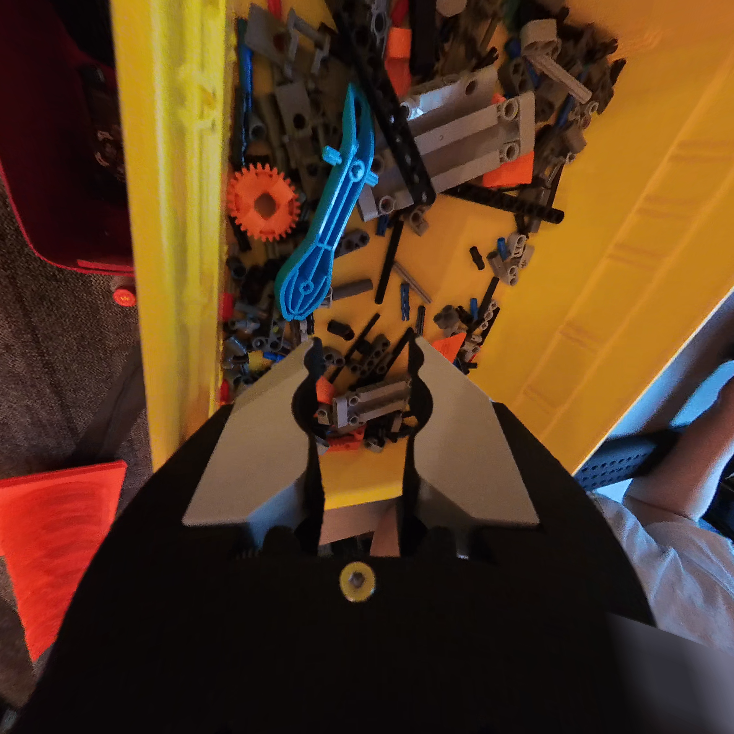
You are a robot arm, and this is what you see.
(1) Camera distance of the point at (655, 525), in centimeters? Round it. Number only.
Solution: 49
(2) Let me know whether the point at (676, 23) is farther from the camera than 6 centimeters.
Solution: Yes
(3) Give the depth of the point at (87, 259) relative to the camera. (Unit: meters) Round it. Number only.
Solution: 0.48
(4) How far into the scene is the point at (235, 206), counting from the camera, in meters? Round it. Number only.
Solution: 0.13
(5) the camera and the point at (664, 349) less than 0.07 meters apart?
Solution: No
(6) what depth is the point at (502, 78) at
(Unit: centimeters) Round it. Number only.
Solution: 14
